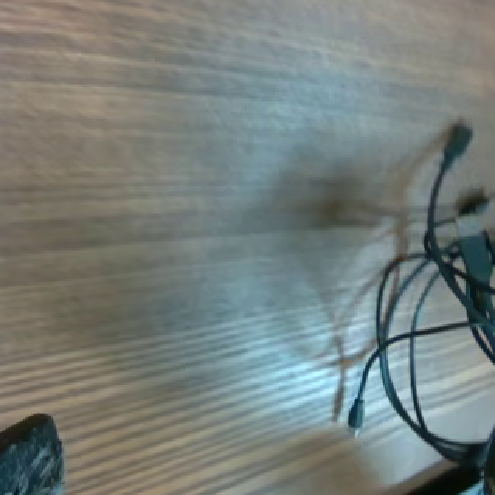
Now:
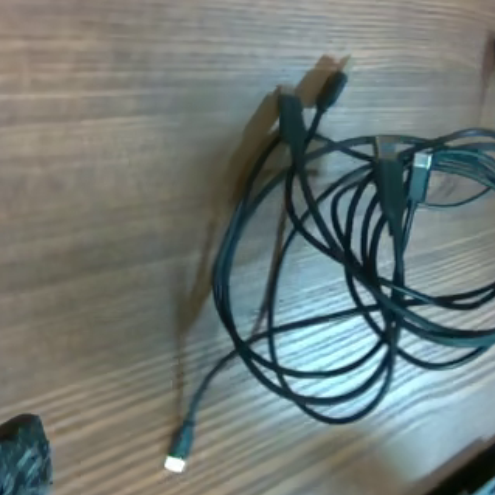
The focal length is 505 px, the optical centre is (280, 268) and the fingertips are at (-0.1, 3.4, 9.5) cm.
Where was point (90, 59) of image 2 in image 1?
[168, 32]
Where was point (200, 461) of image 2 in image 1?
[198, 440]
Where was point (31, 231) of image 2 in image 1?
[84, 191]
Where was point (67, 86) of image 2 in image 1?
[142, 54]
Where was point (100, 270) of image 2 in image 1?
[141, 240]
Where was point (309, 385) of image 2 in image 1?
[311, 380]
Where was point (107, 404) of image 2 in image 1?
[121, 372]
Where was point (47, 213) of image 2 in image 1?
[101, 176]
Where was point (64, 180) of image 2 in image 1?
[122, 146]
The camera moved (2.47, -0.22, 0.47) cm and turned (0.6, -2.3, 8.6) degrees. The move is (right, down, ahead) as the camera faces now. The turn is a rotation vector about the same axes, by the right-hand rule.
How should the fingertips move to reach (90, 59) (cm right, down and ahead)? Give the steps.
In image 1: (168, 32)
Lens distortion: small
Without the rotation = (168, 32) rotated by (-0.6, 2.3, -8.6) degrees = (156, 58)
Shift in x = 156 − 90 = 66 px
Pixels from centre = 156 − 280 = -124 px
Depth = (focal length × move right − pixels from centre × move ahead) / shift = (505 × 2.47 − (-124) × 0.47) / 66 = (1247.35 − (-58.28)) / 66 = 1305.63 / 66 = 19.8 cm
Right of the camera = (x − centre x) × depth / focal length = (90 − 280) × 19.8 / 505 = -7.4 cm
Down from the camera = (y − centre y) × depth / focal length = (59 − 268) × 19.8 / 505 = -8.2 cm
Offset = (right, down, depth) − fingertips = (-7.4, -8.2, 19.8) − (-0.1, 3.4, 9.5) = (-7.3, -11.6, 10.3) cm
If I closed now, would that point be between the fingertips? no
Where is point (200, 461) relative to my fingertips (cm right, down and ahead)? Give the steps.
In image 1: (198, 440)
Lens distortion: small
Without the rotation = (198, 440) rotated by (-0.6, 2.3, -8.6) degrees = (245, 454)
Shift in x = 245 − 200 = 45 px
Pixels from centre = 245 − 280 = -35 px
Depth = (focal length × move right − pixels from centre × move ahead) / shift = (505 × 2.47 − (-35) × 0.47) / 45 = (1247.35 − (-16.45)) / 45 = 1263.8 / 45 = 28.1 cm
Right of the camera = (x − centre x) × depth / focal length = (200 − 280) × 28.1 / 505 = -4.5 cm
Down from the camera = (y − centre y) × depth / focal length = (461 − 268) × 28.1 / 505 = 10.7 cm
Offset = (right, down, depth) − fingertips = (-4.5, 10.7, 28.1) − (-0.1, 3.4, 9.5) = (-4.4, 7.3, 18.6) cm
If I closed now, would that point be between the fingertips? no
